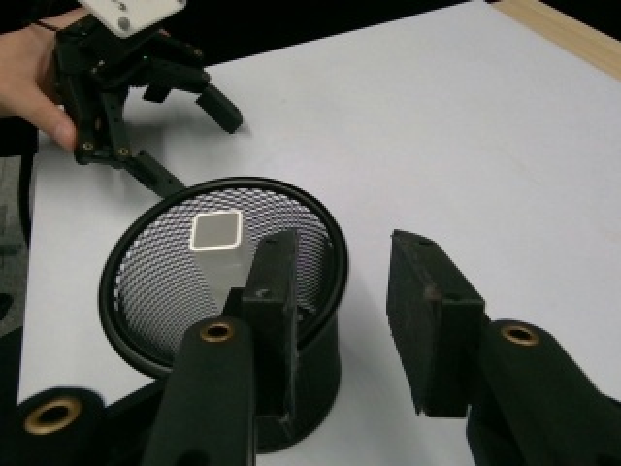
Q1. Give the depth of the white block at pixel (218, 233) relative to the camera. Use mm. Digits only.
A1. 168

Q2. So how much further back is point (4, 375) than point (158, 220), then? Use mm. Digits only.
A2. 150

Q3. How far away does point (418, 323) sit from the point where this was shot? Use mm. Digits only.
A3. 80

Q4. Work out how far point (462, 257) is from the camera's viewpoint. Use mm. Digits only.
A4. 268

Q5. Give me the range from the camera to point (148, 379). Use mm. Digits only.
A5. 228

Q6. how far apart point (4, 375) and the white block at pixel (218, 233)
Use mm. Digits only.
A6. 278

